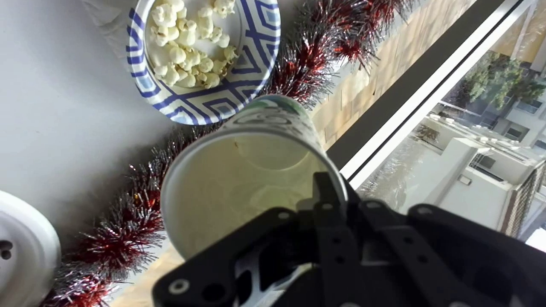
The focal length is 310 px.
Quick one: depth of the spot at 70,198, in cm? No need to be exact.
around 30 cm
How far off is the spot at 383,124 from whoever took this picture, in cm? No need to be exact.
around 60 cm
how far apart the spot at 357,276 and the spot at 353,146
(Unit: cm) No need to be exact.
around 53 cm
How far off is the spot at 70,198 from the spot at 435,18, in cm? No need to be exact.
around 64 cm
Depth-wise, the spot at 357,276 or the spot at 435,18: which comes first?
the spot at 357,276
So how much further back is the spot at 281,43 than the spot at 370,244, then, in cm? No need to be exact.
around 24 cm
